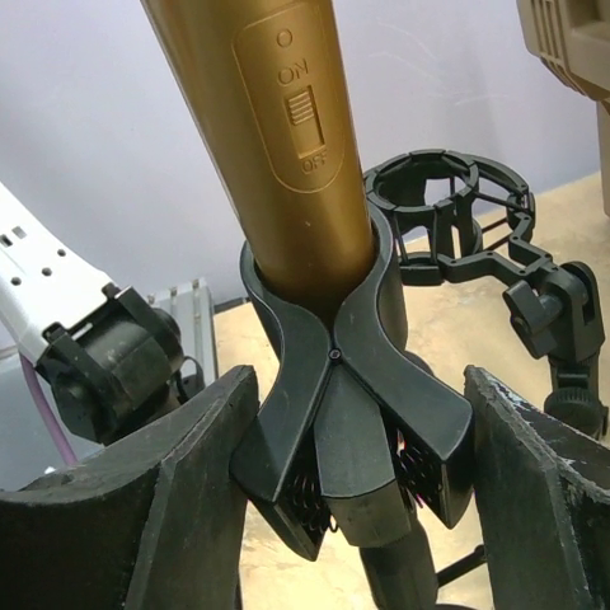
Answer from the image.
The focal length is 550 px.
Question: If you want to line up with the gold microphone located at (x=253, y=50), is it a left or a right move?
Answer: left

Question: Along the approach direction, how far is the gold microphone past the fingertips in mm? Spell it out.
Answer: twenty-three millimetres

